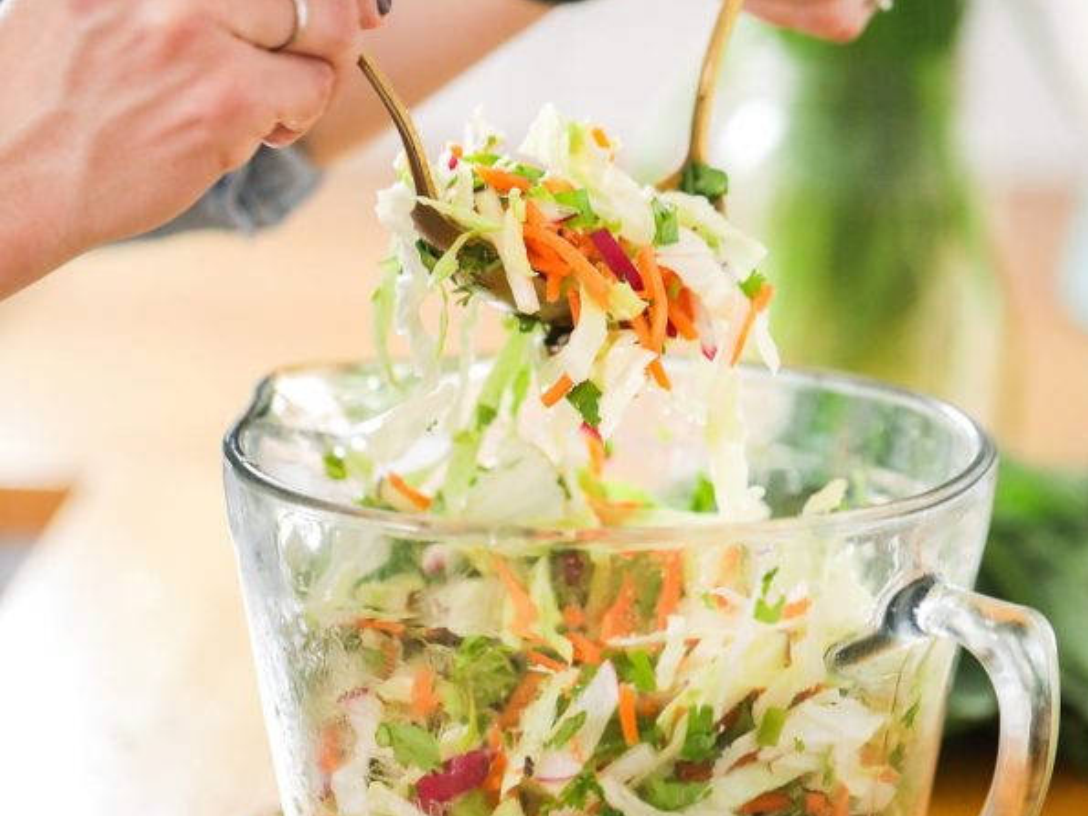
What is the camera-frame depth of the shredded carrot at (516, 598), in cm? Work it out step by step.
Edges: (514, 559), (524, 639)
Actual size parallel to the image plane ≈ 2.0 cm
Size in pixels = √((524 − 514)² + (639 − 559)²) = 81 px
Focal length ≈ 3690 px
Depth = focal length × actual size ÷ size in pixels = 3690 × 2.0 ÷ 81 = 91.1 cm
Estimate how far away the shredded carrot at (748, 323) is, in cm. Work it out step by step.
Edges: (764, 279), (762, 363)
Actual size parallel to the image plane ≈ 2.3 cm
Size in pixels = √((764 − 762)² + (363 − 279)²) = 84 px
Depth = focal length × actual size ÷ size in pixels = 3690 × 2.3 ÷ 84 = 101.0 cm
